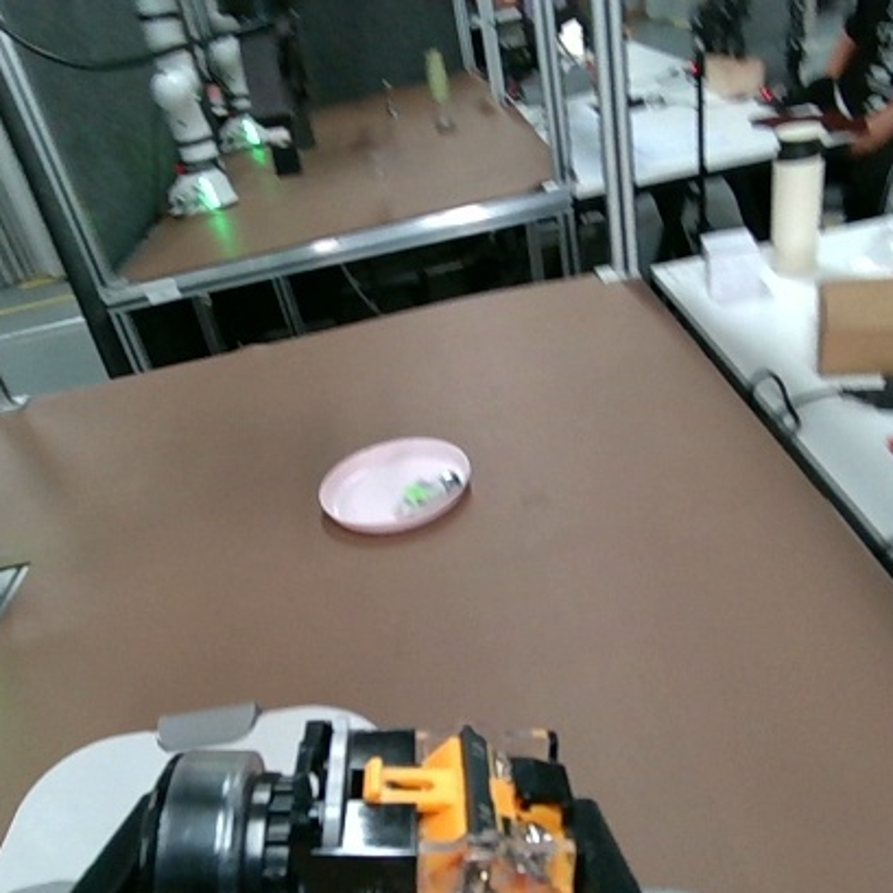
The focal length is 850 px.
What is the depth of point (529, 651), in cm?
76.8
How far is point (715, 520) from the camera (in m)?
0.87
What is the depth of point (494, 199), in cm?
206.3
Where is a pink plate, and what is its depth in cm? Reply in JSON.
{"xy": [396, 485], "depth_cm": 103.8}
